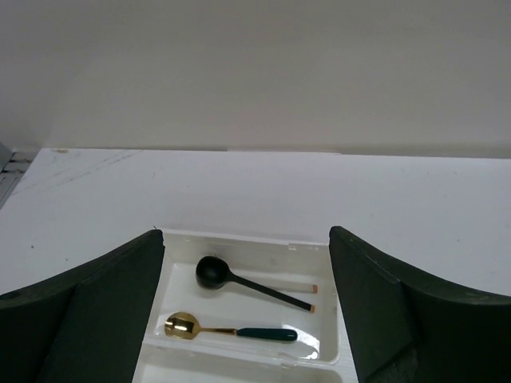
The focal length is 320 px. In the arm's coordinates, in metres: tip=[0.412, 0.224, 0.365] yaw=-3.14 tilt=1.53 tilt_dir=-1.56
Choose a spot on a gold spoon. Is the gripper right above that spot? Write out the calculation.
Gold spoon: pixel (181, 325)
Where the gripper would land: (282, 363)
Offset right in the image ≈ -0.134 m
Offset up in the image ≈ 0.044 m
Image right, in the arm's axes = (cos(yaw), sin(yaw)) = (cos(-3.14), sin(-3.14)) = (-1.000, -0.002)
Image up, in the arm's axes = (-sin(yaw), cos(yaw)) = (0.002, -1.000)
Move = offset right · image right + offset up · image up = -0.134 · (-1.000, -0.002) + 0.044 · (0.002, -1.000) = (0.134, -0.044) m
Goal = tip + move = (0.412, 0.224) + (0.134, -0.044) = (0.546, 0.180) m
Length of the move = √(0.134² + (-0.044)²) = 0.141 m
Lined up (within 0.02 m)? 0.141 ≥ 0.02, so no
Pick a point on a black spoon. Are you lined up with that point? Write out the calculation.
Black spoon: pixel (213, 273)
Where the gripper would land: (282, 363)
Offset right in the image ≈ -0.089 m
Offset up in the image ≈ 0.106 m
Image right, in the arm's axes = (cos(yaw), sin(yaw)) = (cos(-3.14), sin(-3.14)) = (-1.000, -0.002)
Image up, in the arm's axes = (-sin(yaw), cos(yaw)) = (0.002, -1.000)
Move = offset right · image right + offset up · image up = -0.089 · (-1.000, -0.002) + 0.106 · (0.002, -1.000) = (0.089, -0.106) m
Goal = tip + move = (0.412, 0.224) + (0.089, -0.106) = (0.501, 0.118) m
Length of the move = √(0.089² + (-0.106)²) = 0.138 m
Lined up (within 0.02 m)? 0.138 ≥ 0.02, so no
